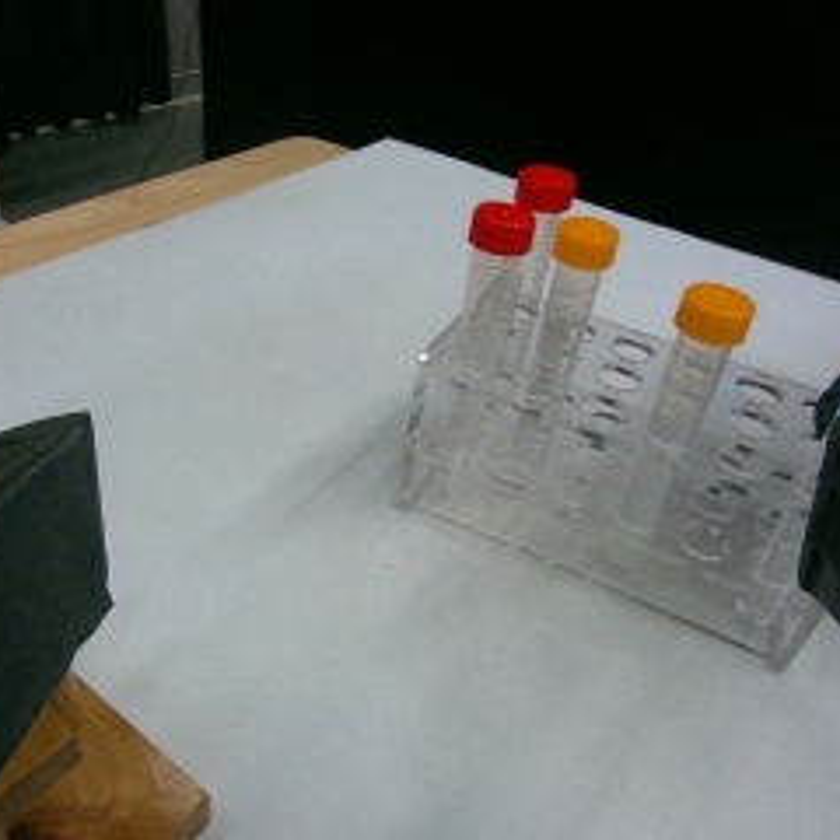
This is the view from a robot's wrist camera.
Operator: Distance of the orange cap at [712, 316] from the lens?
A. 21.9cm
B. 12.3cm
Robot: A.
